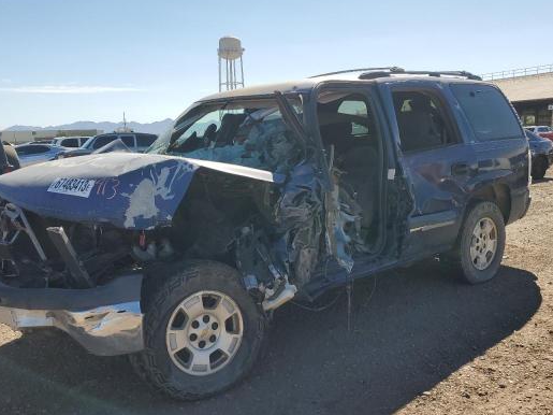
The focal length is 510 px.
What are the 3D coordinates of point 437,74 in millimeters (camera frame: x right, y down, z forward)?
(1614, -1330, 5232)

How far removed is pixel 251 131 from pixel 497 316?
8.60 feet

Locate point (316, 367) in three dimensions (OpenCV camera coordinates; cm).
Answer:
(28, 113, 355)

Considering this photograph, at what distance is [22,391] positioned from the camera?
10.6 feet

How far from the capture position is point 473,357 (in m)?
3.68

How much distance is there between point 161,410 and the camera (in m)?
3.02

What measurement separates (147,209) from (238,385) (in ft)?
4.35

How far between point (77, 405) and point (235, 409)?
1001 millimetres

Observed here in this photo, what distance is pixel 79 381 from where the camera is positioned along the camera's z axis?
3366 millimetres

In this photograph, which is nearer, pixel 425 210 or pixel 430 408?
pixel 430 408

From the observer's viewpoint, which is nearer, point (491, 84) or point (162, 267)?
point (162, 267)

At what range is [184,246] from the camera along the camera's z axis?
3443 millimetres

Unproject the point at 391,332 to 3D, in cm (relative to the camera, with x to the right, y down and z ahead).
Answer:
(92, 101, 409)

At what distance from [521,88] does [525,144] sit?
48.4 m

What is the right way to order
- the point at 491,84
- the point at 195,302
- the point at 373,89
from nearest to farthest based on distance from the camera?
the point at 195,302
the point at 373,89
the point at 491,84

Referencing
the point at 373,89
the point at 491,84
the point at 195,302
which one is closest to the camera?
the point at 195,302

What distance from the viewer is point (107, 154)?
3642mm

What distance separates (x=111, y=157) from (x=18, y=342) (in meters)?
1.83

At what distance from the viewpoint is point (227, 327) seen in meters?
3.26

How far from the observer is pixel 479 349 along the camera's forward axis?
380 cm

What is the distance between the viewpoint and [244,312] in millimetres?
3234

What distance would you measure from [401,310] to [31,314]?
307 cm
